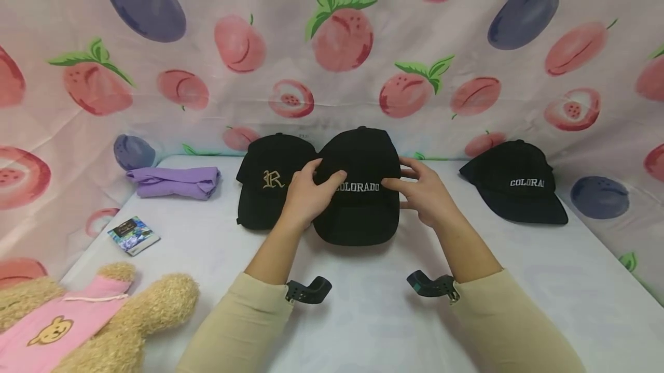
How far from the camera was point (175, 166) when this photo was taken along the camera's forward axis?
63.6cm

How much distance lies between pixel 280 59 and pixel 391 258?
45.0 centimetres

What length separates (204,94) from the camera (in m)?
0.519

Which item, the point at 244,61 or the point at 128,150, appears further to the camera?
the point at 128,150

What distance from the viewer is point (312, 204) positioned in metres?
0.352

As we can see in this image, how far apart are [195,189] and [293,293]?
1.187ft

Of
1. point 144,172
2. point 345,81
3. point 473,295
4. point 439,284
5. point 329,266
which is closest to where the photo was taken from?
point 473,295

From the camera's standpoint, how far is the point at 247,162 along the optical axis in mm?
566

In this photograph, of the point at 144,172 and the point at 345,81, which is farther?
the point at 144,172

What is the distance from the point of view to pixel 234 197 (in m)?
0.574

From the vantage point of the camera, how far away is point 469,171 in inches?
24.58

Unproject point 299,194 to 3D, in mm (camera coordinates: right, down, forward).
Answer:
(-44, 12, 361)

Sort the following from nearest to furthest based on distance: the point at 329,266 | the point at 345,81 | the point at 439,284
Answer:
the point at 439,284 → the point at 329,266 → the point at 345,81

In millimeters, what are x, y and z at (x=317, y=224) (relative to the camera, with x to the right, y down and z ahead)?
(-23, 72, 443)

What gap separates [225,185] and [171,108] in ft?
0.718

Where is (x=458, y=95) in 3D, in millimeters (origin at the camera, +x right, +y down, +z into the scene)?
(270, -214, 524)

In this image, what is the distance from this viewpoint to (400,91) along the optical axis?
1.671 ft

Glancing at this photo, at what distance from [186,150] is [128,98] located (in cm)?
17.5

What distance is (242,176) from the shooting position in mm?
565

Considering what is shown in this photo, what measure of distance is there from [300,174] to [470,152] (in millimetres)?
507

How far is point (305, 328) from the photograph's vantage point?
372 mm

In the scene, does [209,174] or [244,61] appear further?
[209,174]

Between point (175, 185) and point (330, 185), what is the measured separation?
38.0 cm
